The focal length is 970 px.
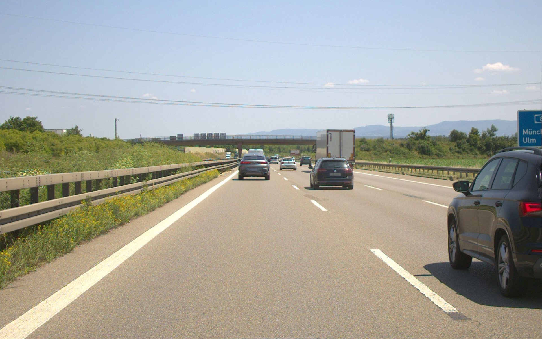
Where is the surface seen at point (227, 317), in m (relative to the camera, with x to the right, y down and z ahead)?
(-0.39, 1.41, 9.05)

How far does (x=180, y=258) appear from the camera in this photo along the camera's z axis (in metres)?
14.1

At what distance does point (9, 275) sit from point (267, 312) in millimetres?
3350

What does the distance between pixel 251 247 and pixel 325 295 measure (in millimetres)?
5402

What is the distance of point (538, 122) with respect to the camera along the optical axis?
2045 inches

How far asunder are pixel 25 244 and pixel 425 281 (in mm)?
5385

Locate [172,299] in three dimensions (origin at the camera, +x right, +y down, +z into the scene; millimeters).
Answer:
(-1013, 1386, 10132)

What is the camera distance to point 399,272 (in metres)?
12.5

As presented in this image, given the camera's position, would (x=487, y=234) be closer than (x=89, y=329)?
No

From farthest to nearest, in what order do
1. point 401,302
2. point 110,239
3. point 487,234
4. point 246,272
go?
point 110,239, point 246,272, point 487,234, point 401,302

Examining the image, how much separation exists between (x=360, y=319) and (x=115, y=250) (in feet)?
22.9

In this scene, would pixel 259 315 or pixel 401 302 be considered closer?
pixel 259 315

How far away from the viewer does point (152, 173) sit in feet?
106

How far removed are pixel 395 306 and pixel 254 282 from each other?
235 centimetres

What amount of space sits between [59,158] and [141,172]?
3.17m

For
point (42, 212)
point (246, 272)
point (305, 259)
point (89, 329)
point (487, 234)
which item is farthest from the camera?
point (42, 212)

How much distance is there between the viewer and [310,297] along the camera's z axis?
33.6 feet

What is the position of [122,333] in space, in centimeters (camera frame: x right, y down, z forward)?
(-124, 141, 819)

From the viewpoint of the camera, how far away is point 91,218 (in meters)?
16.4

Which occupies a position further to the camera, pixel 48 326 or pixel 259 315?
pixel 259 315

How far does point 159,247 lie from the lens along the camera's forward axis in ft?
51.5

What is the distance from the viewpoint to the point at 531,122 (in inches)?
2046

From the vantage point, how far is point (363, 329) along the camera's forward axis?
844 cm
